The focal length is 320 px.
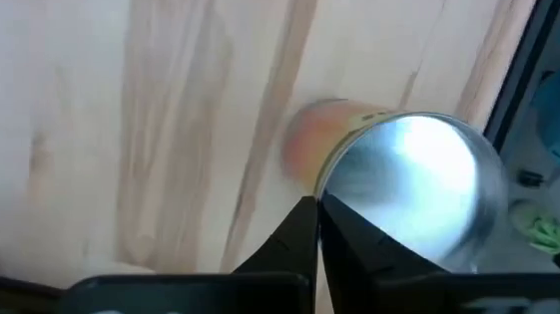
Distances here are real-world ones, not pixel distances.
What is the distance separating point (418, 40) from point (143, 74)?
6.76 inches

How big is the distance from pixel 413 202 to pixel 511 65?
141mm

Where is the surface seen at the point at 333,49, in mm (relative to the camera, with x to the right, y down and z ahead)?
(33, -66, 197)

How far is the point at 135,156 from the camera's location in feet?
0.698

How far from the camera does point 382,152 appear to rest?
0.128m

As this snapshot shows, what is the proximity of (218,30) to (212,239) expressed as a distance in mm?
139

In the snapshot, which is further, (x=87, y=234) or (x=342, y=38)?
(x=87, y=234)

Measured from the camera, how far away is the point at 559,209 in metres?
1.023

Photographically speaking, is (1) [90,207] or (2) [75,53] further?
(1) [90,207]

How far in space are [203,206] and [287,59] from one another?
113mm

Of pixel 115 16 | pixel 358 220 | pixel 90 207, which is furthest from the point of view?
pixel 90 207

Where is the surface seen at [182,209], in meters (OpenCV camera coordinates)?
(-0.067, 0.036, 0.222)

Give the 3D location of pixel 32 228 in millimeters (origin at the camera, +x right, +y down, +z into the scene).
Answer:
(-170, 49, 225)

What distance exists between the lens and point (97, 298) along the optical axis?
0.036 metres

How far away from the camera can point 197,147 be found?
0.694ft

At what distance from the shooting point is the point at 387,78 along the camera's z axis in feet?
0.662

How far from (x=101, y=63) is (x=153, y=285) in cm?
20.2

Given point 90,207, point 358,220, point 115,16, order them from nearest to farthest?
point 358,220 → point 115,16 → point 90,207

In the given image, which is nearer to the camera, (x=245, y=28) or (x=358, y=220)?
(x=358, y=220)

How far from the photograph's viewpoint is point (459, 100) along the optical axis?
206mm

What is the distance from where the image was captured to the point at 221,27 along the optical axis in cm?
19.4

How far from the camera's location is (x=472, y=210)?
13.2cm

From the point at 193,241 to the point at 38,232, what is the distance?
0.349ft
